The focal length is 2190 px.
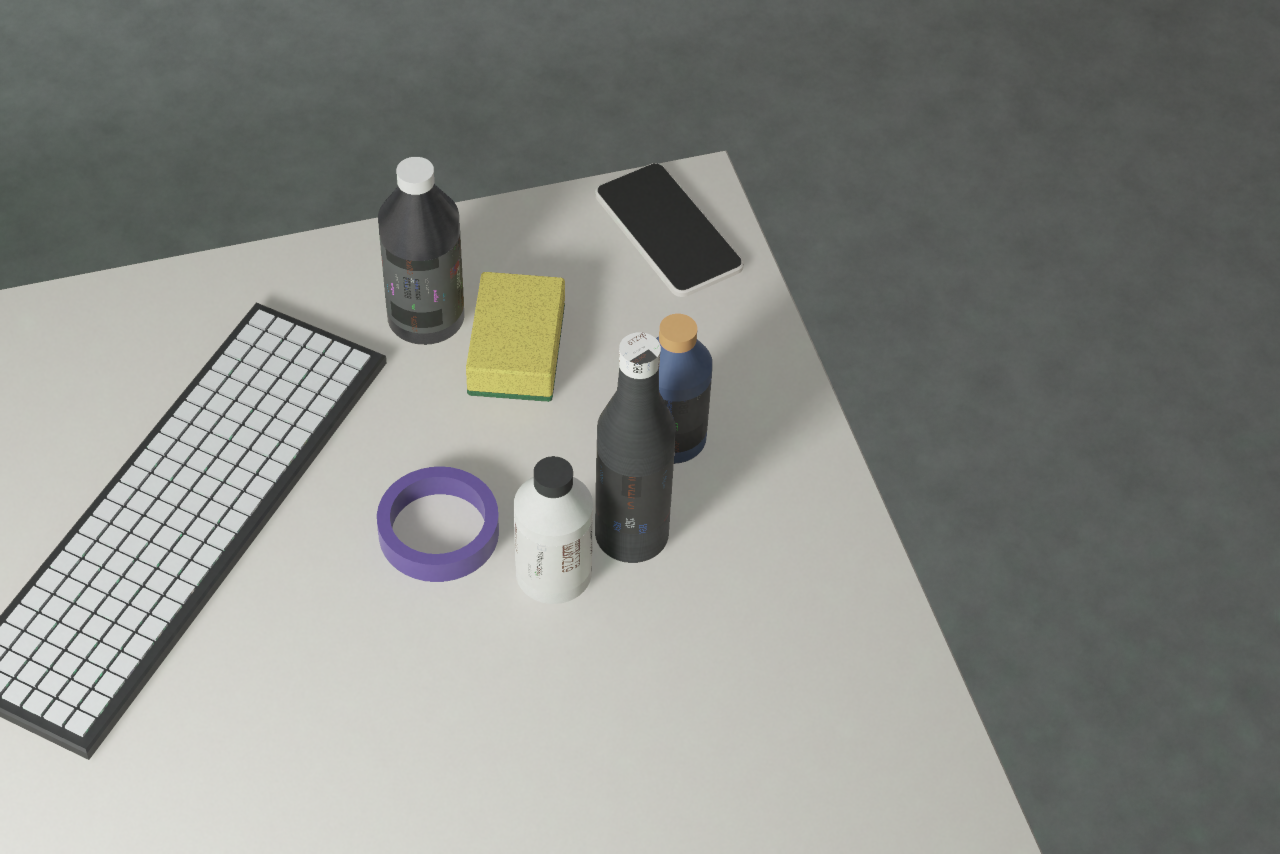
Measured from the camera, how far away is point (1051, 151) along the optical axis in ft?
10.050

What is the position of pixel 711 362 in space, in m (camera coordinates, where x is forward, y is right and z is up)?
(1.759, 0.057, 0.052)

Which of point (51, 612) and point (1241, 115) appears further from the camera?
point (1241, 115)

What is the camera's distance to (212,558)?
1.726 meters

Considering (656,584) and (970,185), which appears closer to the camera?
(656,584)

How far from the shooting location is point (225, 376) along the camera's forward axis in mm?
1840

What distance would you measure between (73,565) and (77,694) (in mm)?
119

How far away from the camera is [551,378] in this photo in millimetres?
1831

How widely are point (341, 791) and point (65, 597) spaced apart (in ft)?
0.903

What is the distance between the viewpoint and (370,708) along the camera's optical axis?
166.6 cm

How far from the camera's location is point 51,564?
1718 mm

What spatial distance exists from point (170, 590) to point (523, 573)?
0.901 ft

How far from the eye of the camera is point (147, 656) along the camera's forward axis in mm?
1672

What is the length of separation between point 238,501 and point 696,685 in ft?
1.308

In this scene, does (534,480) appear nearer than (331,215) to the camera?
Yes

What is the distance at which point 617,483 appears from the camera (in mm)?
1677

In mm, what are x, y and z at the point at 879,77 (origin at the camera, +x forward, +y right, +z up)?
(3147, 344, 502)
